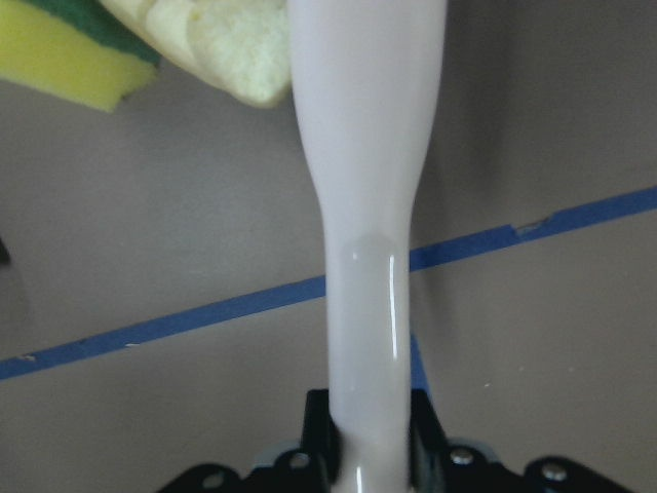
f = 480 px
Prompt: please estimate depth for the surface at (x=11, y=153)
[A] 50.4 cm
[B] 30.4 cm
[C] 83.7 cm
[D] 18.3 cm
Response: [D]

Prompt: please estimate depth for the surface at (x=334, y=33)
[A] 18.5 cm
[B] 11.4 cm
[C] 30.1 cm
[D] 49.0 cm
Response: [B]

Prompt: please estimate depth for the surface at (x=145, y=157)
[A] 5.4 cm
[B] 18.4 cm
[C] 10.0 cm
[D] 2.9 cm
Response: [B]

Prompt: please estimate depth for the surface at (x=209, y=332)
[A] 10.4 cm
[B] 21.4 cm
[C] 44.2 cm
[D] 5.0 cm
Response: [B]

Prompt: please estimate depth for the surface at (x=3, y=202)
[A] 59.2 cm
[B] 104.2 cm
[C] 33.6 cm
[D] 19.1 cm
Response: [D]

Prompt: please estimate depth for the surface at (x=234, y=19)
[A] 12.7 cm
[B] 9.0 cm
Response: [A]

